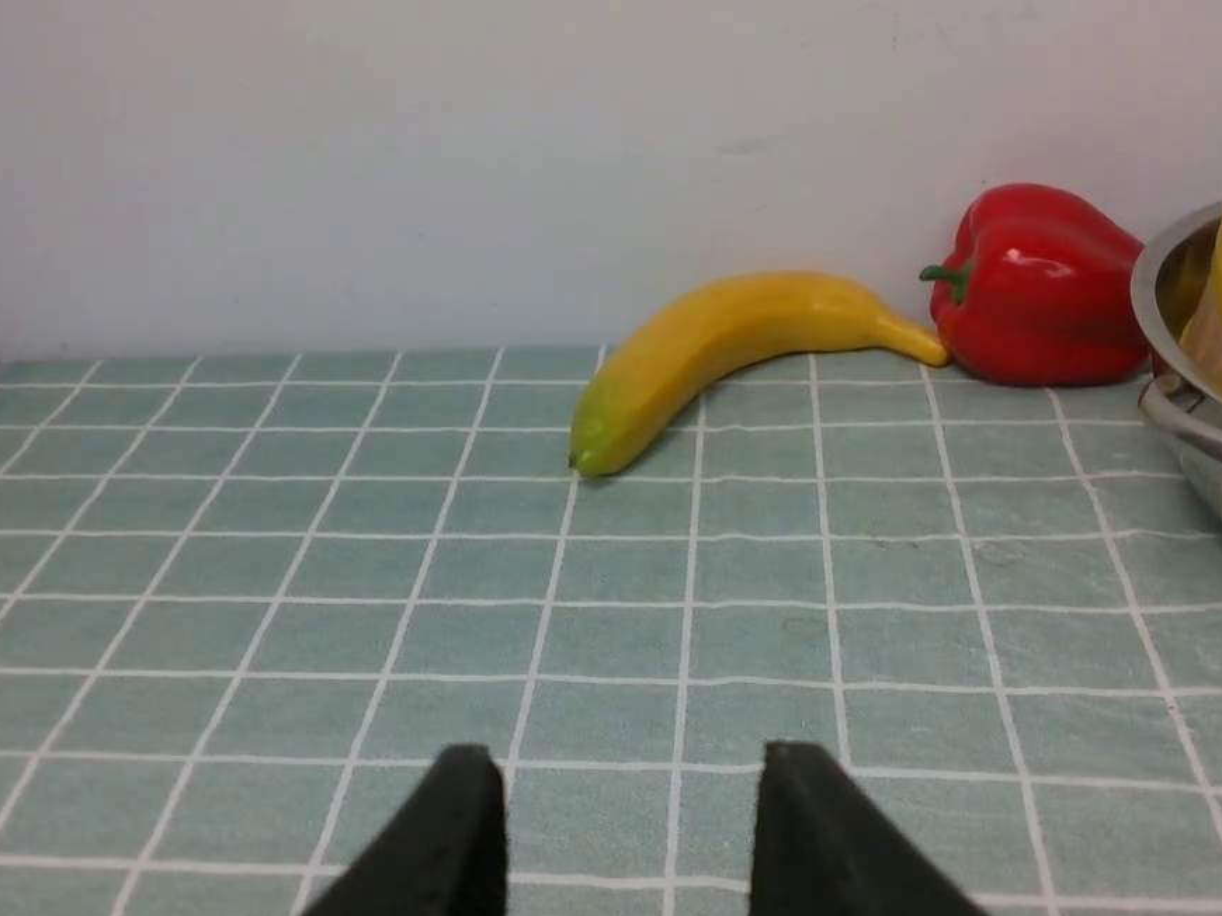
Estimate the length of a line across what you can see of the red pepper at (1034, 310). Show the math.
True span ≈ 8.1 cm
Endpoints: (1024, 184), (1040, 386)
Span in pixels = √((1040 - 1024)² + (386 - 184)²) = 203 px
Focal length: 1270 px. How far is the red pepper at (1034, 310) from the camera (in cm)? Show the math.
Distance = focal length × true span / span in pixels = 1270 × 8.1 / 203 = 50.7 cm
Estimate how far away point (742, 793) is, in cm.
34.4
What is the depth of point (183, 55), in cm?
52.6
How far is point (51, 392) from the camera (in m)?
0.561
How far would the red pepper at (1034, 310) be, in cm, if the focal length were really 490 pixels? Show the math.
Distance = focal length × true span / span in pixels = 490 × 8.1 / 203 = 19.6 cm
